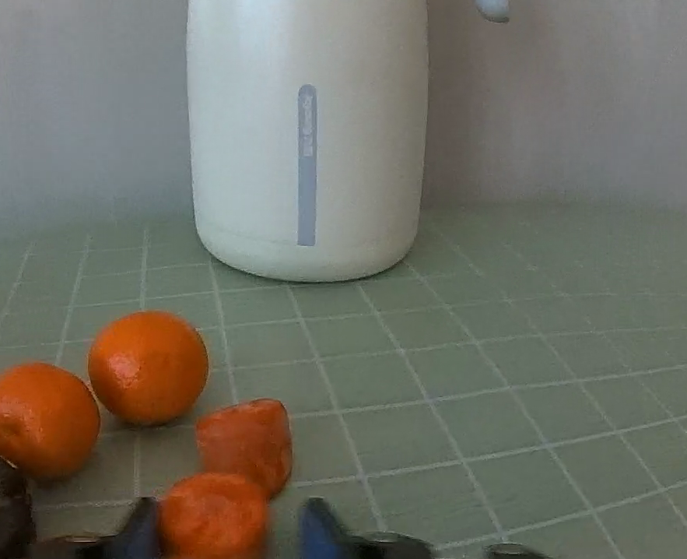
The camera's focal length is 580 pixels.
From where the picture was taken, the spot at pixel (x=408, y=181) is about 305 mm away.
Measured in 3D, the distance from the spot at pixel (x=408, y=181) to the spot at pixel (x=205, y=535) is 226 mm.
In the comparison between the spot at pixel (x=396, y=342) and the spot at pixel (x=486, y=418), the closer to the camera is the spot at pixel (x=486, y=418).
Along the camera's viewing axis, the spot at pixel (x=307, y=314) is 275 mm out.
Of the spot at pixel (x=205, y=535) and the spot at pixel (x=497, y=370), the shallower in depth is the spot at pixel (x=205, y=535).
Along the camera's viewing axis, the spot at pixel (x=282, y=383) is 225 mm out.
